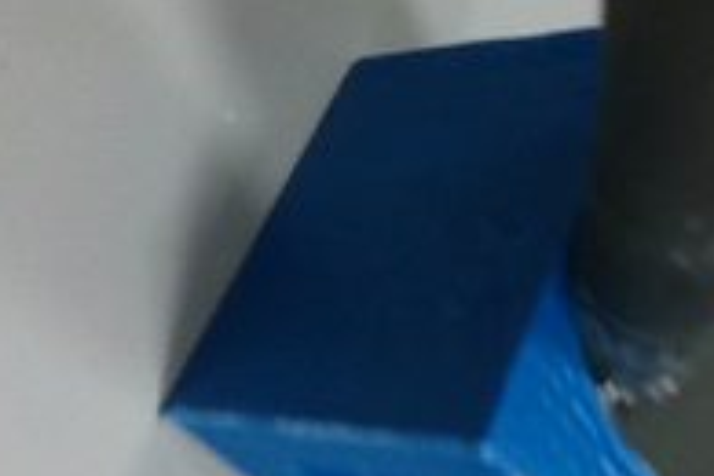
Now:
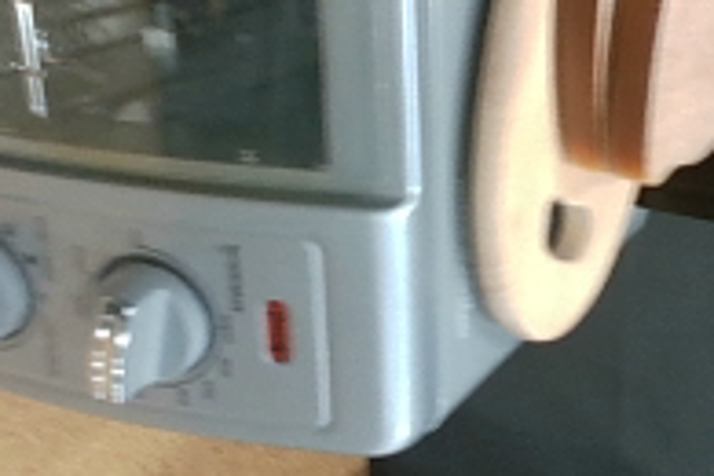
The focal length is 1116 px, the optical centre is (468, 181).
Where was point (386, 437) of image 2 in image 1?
out of view
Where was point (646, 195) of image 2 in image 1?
out of view
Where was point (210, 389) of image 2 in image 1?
out of view
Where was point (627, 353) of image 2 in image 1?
out of view
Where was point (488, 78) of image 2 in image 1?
out of view
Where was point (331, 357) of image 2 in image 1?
out of view
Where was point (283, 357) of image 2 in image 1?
out of view
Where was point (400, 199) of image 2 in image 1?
out of view
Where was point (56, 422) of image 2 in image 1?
out of view
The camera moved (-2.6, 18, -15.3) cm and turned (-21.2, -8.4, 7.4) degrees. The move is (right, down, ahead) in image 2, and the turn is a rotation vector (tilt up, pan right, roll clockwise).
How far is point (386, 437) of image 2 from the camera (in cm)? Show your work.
Same point in image 1: out of view, so can't triangulate
Depth ≈ 31.7 cm
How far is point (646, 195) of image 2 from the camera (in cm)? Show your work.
Same point in image 1: out of view, so can't triangulate
Depth ≈ 40.7 cm
